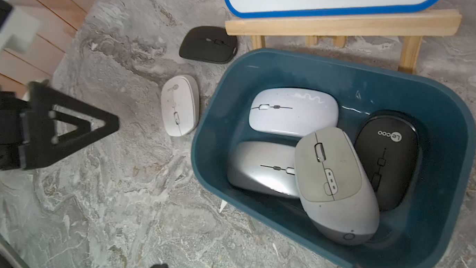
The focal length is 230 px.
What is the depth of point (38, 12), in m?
0.564
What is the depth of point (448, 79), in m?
0.257
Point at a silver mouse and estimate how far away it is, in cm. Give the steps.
Position in the image: (261, 162)
Edges: (261, 192), (269, 142)
Apparent size = √((269 - 261)² + (192 - 142)²) = 51 px
Physical size ≈ 5.6 cm
Distance from the camera = focal length · physical size / apparent size = 230 · 5.6 / 51 = 25.3 cm
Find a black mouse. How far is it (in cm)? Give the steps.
Position in the image: (208, 45)
Edges: (206, 61), (211, 26)
Apparent size = √((211 - 206)² + (61 - 26)²) = 35 px
Physical size ≈ 6.0 cm
Distance from the camera = focal length · physical size / apparent size = 230 · 6.0 / 35 = 39.4 cm
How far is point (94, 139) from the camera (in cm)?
22.6
